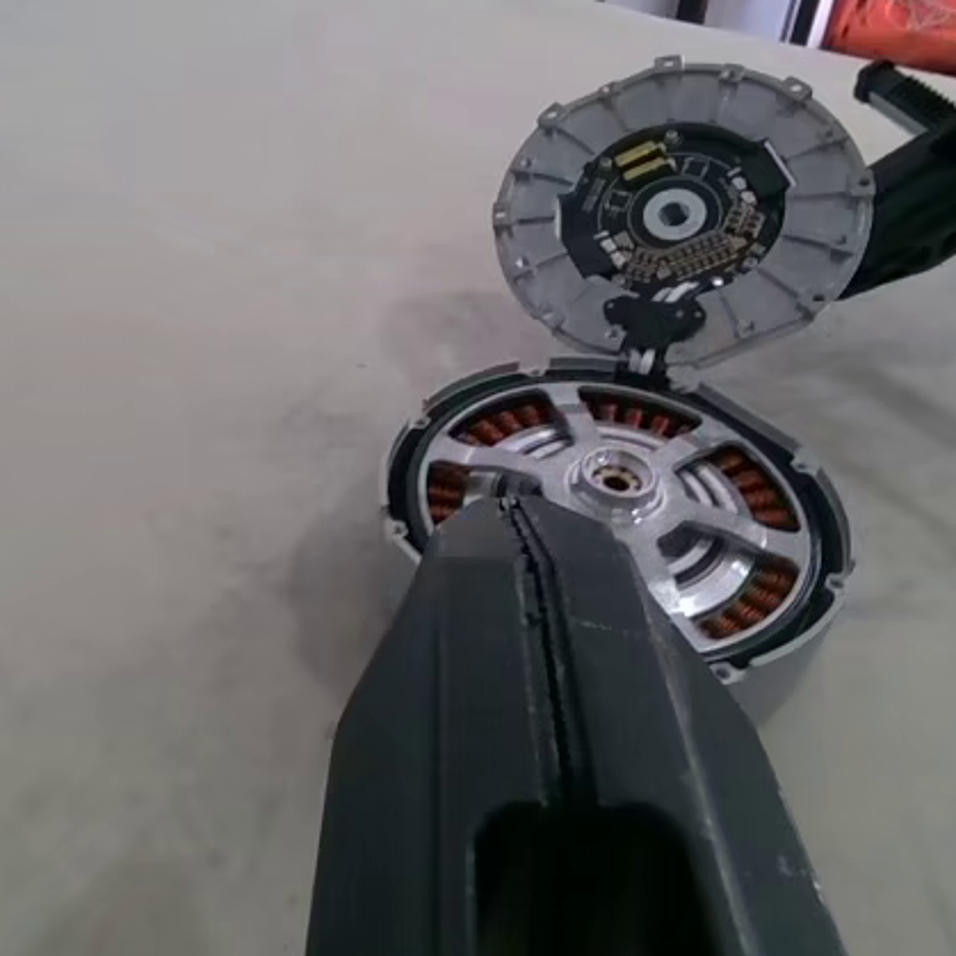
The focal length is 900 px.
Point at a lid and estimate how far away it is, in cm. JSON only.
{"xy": [685, 208], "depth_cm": 22.4}
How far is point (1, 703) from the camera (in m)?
0.171
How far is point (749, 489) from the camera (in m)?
0.193
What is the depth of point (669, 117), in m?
0.227
